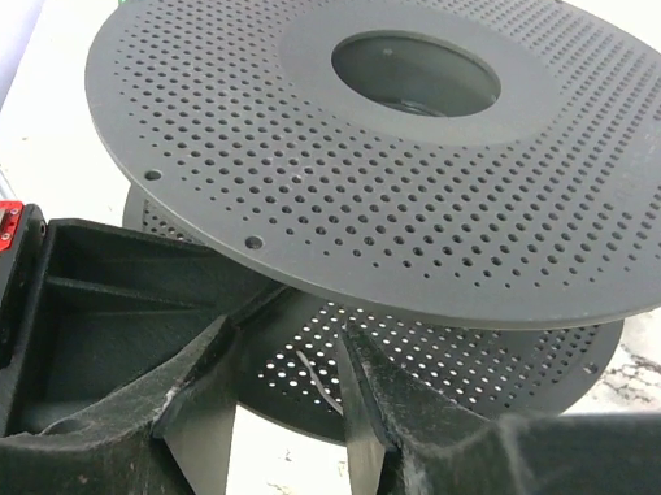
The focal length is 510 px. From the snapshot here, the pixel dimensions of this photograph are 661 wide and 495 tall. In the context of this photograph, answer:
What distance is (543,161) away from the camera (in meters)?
0.136

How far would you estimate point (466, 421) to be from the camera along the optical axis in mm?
75

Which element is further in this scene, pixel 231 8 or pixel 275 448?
pixel 275 448

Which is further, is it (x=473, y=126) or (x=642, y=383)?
(x=642, y=383)

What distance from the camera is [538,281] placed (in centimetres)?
10.6

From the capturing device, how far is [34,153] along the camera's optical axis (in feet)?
1.953

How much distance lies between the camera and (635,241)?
0.119m

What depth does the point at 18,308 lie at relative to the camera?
0.422 ft

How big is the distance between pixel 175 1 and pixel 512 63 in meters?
0.115

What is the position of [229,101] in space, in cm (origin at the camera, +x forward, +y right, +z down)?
(13.6, -2.7, -3.9)

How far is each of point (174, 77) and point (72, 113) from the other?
493mm

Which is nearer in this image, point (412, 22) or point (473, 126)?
point (473, 126)

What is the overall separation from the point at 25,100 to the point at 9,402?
0.627 m

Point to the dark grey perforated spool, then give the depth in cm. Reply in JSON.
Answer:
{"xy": [407, 170], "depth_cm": 12.4}

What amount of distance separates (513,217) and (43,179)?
1.973 ft

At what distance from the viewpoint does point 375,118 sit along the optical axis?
13.9cm

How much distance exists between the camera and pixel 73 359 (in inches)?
5.49

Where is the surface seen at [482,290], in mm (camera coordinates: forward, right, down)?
(102, 30, 9)
